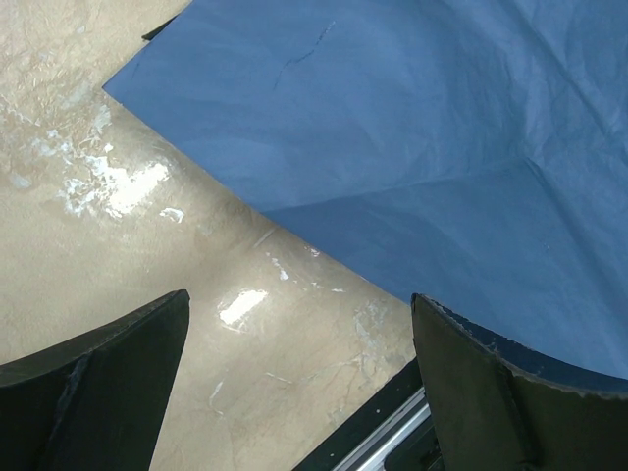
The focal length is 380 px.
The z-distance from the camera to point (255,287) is 27.7 centimetres.
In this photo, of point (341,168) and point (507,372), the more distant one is point (341,168).
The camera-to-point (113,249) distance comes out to 24.9 centimetres.
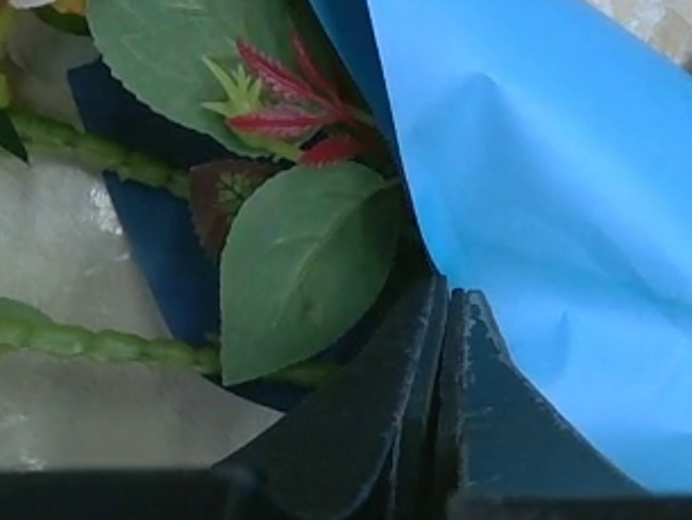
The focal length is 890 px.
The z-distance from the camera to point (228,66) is 15.1 centimetres.
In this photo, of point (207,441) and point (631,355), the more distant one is point (207,441).
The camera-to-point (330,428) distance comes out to 9.0 centimetres.
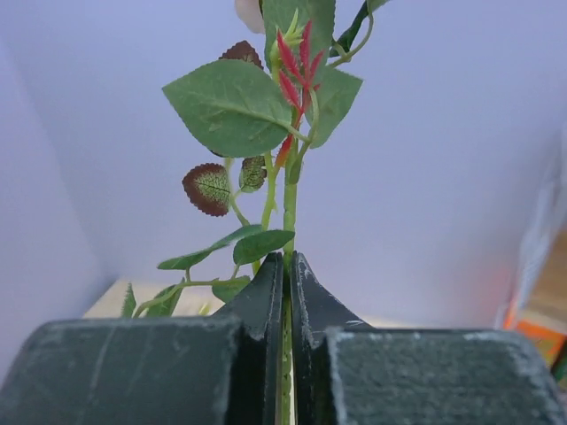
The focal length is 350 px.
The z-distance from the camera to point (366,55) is 48.3 centimetres.
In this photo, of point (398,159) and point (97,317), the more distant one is point (97,317).
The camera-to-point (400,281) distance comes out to 64.8 centimetres.
